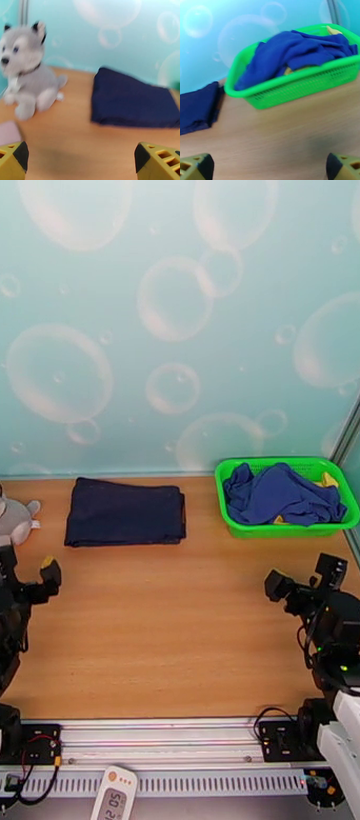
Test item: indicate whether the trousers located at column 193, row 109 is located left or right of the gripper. Left
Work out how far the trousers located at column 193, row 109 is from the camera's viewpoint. 408 millimetres
